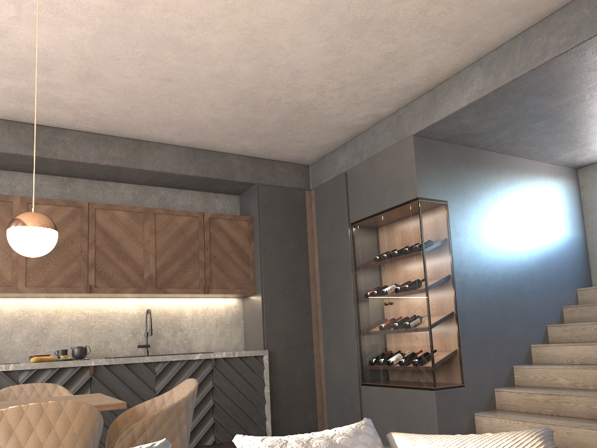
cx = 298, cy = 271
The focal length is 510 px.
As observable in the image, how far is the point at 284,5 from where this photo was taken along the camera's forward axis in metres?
3.16

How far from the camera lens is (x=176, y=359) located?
480cm

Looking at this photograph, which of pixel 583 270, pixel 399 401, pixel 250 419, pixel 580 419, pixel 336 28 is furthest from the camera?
pixel 583 270

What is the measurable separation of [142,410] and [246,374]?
2.20 metres

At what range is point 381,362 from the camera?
15.8 feet

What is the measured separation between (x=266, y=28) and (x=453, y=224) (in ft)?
7.60

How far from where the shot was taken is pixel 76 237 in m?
4.76

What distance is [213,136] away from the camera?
5.07 meters

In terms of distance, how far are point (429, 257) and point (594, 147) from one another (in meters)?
2.20

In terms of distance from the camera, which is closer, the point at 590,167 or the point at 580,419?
the point at 580,419

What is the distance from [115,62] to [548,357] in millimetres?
4378

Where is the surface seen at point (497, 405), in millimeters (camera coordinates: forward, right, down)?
(4510, 1744, 1177)

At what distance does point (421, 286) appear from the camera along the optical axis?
437 centimetres

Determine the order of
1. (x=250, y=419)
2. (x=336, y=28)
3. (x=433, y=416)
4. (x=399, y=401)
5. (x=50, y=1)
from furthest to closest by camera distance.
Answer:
(x=250, y=419)
(x=399, y=401)
(x=433, y=416)
(x=336, y=28)
(x=50, y=1)

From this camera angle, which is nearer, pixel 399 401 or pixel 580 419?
pixel 580 419

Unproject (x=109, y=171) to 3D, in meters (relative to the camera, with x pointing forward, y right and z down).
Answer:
(5.02, -1.84, -0.97)

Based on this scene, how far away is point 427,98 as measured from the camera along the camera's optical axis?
4357 millimetres

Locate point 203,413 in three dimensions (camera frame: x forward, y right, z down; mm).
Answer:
(4862, -900, 1346)

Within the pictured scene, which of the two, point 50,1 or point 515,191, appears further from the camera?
point 515,191

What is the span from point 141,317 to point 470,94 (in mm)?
3699

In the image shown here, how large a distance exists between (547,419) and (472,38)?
2844 millimetres

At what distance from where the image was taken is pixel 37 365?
4227 mm

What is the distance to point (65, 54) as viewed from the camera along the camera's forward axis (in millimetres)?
3556
